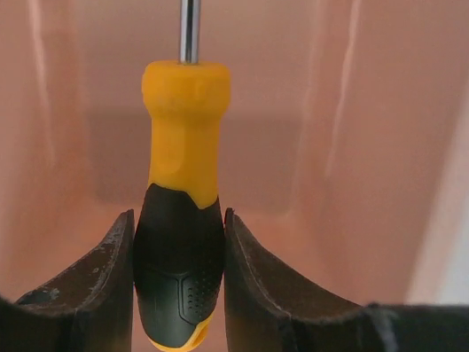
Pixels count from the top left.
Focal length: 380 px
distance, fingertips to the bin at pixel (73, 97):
0.161 m
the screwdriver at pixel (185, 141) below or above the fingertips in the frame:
above
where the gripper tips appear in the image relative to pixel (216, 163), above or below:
below
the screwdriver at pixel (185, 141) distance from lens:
0.114 m
